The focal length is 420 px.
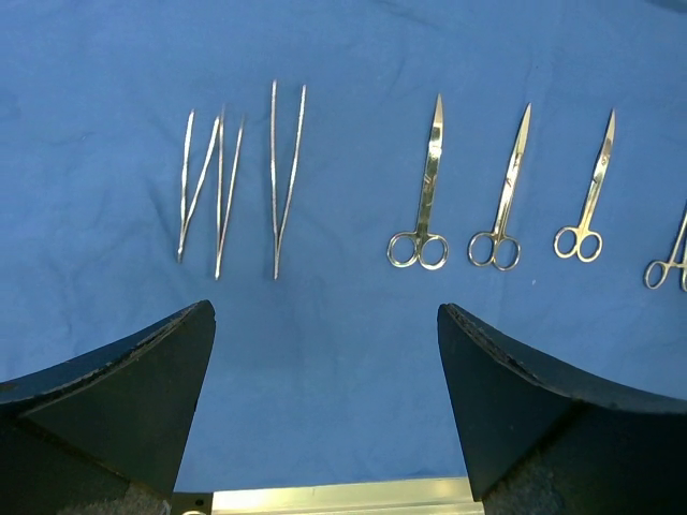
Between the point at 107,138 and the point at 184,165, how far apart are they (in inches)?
1.89

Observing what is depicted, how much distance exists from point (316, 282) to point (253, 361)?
76mm

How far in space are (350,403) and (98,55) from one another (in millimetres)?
304

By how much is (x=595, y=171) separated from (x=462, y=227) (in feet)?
0.450

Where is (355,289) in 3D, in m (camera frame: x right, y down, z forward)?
(0.011, 0.021, 0.331)

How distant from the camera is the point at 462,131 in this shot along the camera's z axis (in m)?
0.329

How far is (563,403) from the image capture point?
66 mm

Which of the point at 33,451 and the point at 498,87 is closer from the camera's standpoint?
the point at 33,451

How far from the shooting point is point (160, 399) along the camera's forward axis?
10.5 cm

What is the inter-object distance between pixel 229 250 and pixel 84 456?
0.231m

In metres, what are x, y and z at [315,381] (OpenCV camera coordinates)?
(-0.021, 0.095, 0.336)

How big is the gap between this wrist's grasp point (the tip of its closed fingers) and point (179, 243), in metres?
0.176

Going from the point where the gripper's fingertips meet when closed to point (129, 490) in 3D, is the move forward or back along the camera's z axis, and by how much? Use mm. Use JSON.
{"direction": "back", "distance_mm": 59}

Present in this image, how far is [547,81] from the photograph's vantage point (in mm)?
341

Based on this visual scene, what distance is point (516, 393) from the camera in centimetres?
8.4

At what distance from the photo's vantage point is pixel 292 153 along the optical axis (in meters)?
0.297

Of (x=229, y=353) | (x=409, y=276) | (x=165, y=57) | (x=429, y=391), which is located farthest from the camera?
(x=429, y=391)

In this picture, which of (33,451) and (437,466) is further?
(437,466)

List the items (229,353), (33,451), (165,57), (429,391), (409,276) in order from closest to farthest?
(33,451)
(165,57)
(229,353)
(409,276)
(429,391)

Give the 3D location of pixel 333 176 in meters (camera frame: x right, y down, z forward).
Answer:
(-0.006, -0.063, 0.309)

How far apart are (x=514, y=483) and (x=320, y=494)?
31.7cm

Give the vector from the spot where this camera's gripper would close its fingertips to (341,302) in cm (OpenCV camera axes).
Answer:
(0.5, 1.4, 18.0)

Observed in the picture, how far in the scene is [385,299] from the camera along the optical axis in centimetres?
34.0

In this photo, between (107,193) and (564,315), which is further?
(564,315)

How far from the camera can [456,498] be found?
40.1 cm

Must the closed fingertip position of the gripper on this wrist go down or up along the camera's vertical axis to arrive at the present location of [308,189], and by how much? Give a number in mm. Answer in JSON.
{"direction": "up", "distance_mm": 70}

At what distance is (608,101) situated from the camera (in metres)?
0.360
